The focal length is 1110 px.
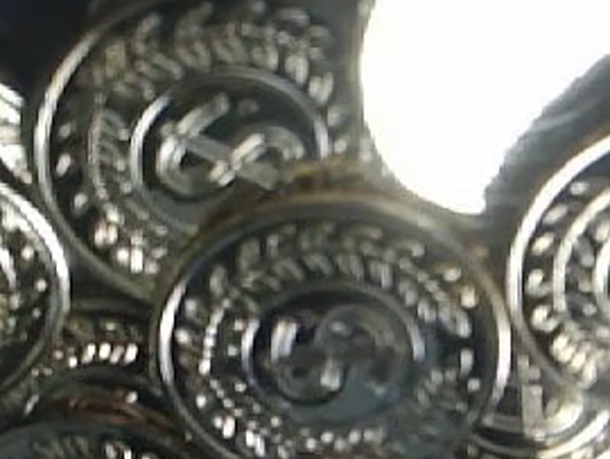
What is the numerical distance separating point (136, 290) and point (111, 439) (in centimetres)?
1.8

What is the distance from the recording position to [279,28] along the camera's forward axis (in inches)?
3.71

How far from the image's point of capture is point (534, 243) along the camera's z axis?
0.096 meters

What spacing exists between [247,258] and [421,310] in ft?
0.054

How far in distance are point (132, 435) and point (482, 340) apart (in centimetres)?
3.7

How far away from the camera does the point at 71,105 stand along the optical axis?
0.097 metres

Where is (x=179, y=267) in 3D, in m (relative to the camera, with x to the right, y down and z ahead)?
(-0.011, 0.003, 0.099)

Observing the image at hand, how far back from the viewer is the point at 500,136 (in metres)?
0.095

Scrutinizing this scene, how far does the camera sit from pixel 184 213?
10.0 cm

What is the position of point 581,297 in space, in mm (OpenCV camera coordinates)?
(24, 6, 98)

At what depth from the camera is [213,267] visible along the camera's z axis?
0.098m

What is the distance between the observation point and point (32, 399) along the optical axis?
111 millimetres

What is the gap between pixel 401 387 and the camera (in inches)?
4.06

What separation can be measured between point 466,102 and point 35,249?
0.041 metres

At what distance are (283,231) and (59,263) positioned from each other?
0.85 inches

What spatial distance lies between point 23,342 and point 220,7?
37 millimetres

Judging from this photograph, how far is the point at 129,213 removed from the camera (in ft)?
0.330

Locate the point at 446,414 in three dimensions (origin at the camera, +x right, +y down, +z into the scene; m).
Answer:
(0.013, 0.018, 0.104)
